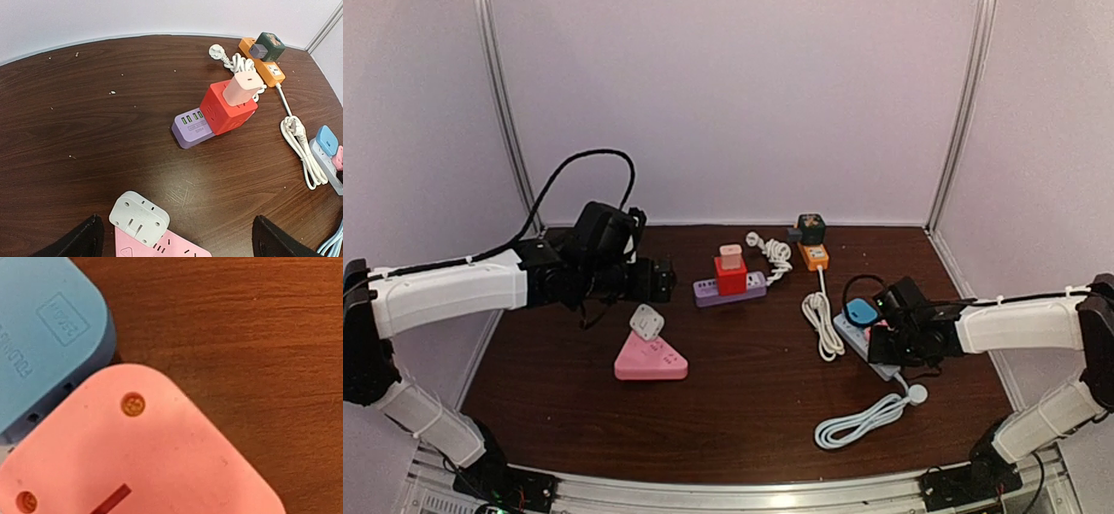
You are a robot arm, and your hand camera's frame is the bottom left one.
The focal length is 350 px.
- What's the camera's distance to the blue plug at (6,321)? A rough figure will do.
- 9 cm, roughly.
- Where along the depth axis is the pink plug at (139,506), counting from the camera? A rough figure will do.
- I'd say 8 cm.
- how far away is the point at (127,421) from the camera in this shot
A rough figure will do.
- 8 cm from the camera.
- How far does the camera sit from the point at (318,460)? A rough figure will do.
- It's 13 cm away.
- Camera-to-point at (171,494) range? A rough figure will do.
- Somewhere near 8 cm.
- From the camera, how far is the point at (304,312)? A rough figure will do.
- Roughly 14 cm from the viewpoint.
